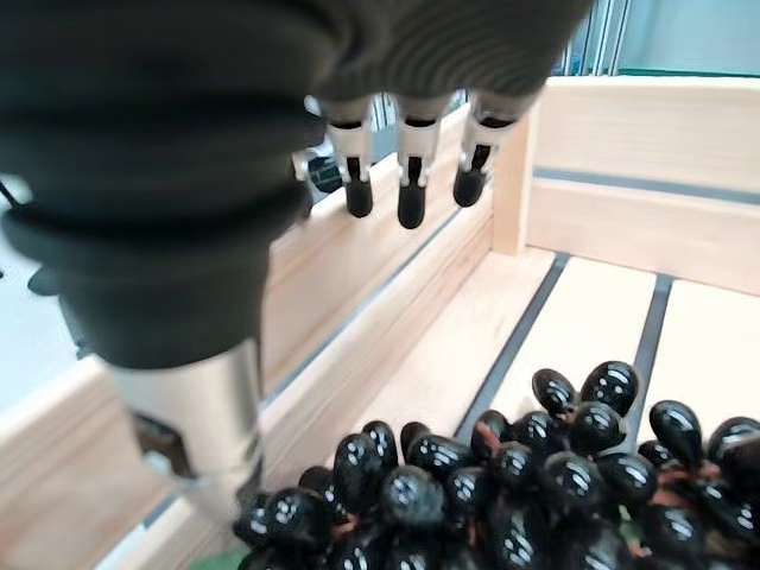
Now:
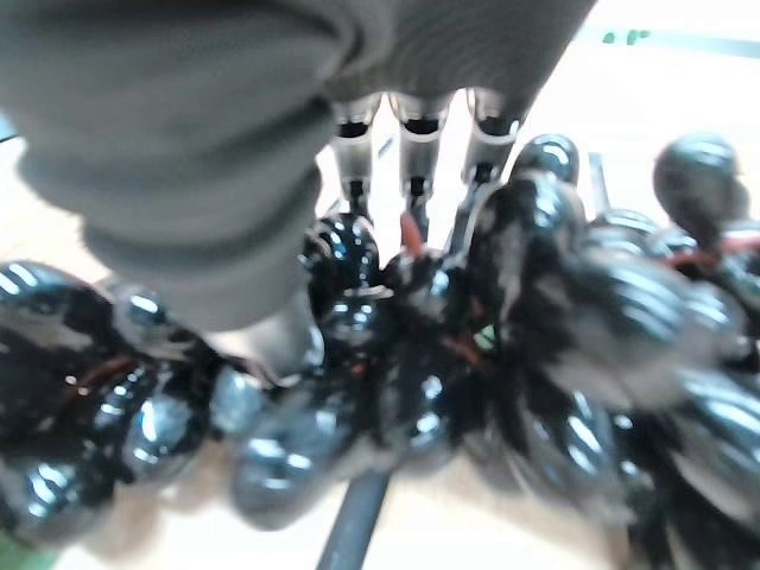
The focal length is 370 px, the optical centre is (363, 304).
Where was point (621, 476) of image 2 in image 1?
out of view
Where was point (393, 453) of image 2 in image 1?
out of view
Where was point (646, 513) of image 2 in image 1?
out of view
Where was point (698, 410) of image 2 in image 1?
out of view
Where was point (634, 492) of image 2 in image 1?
out of view
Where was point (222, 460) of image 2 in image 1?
out of view
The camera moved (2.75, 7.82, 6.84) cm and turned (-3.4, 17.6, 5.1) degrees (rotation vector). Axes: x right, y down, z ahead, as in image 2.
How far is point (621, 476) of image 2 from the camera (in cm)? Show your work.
Same point in image 1: out of view, so can't triangulate
Estimated depth ≈ 8.9 cm
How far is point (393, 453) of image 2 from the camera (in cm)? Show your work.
Same point in image 1: out of view, so can't triangulate
Estimated depth ≈ 11.3 cm
